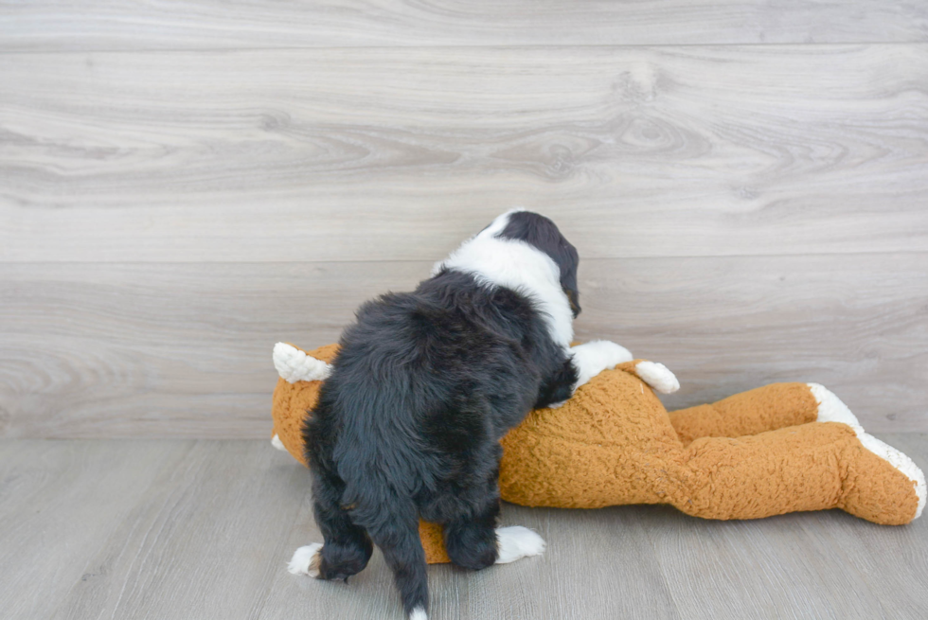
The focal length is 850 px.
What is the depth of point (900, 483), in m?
0.771
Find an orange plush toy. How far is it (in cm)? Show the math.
Location: (669, 451)
Endpoints: (272, 414), (920, 475)
Size in pixels = sqrt((920 - 272)^2 + (475 - 414)^2) = 651 px
Actual size: about 60.0 cm
Distance = focal length * actual size / size in pixels = 850 * 60.0 / 651 = 78.3 cm
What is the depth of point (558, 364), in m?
0.765
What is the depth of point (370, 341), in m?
0.705
